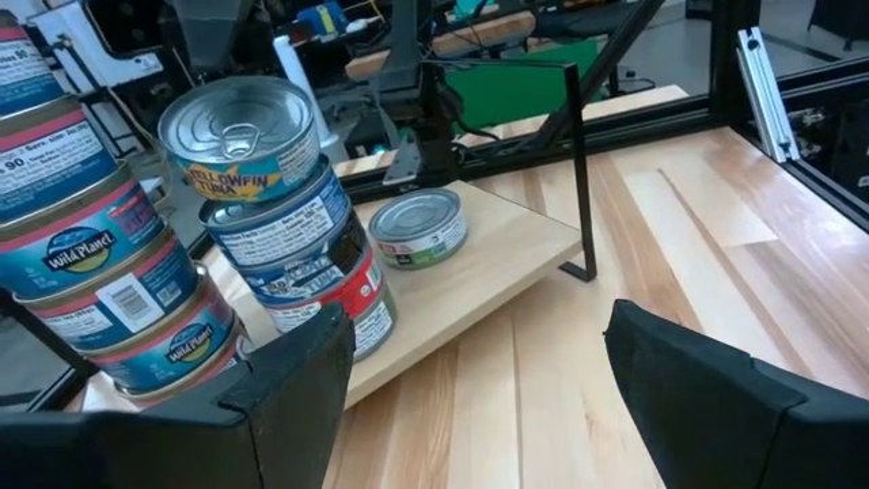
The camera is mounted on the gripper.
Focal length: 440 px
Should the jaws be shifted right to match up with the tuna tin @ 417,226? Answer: no
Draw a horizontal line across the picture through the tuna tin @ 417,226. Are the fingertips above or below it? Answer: below
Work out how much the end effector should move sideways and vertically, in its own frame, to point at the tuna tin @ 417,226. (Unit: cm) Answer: left: 2.9 centimetres and down: 5.5 centimetres
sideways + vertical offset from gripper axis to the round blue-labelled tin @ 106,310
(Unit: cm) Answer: left: 18.7 centimetres and down: 5.4 centimetres
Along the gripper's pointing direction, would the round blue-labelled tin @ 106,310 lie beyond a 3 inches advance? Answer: yes
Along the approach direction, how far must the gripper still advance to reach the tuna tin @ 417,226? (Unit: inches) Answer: 10.4 inches
